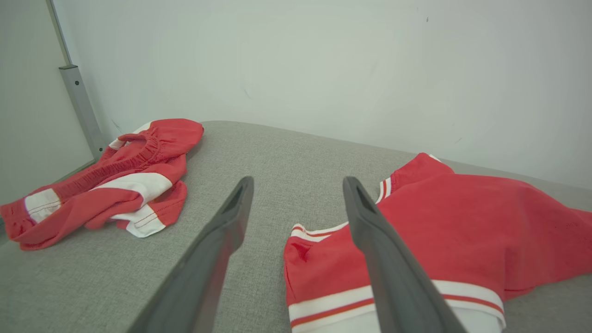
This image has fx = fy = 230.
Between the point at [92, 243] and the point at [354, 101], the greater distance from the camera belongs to the point at [354, 101].
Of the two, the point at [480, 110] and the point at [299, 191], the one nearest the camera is the point at [299, 191].
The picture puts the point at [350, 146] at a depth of 41.1 centimetres.
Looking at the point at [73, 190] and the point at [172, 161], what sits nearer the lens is the point at [73, 190].
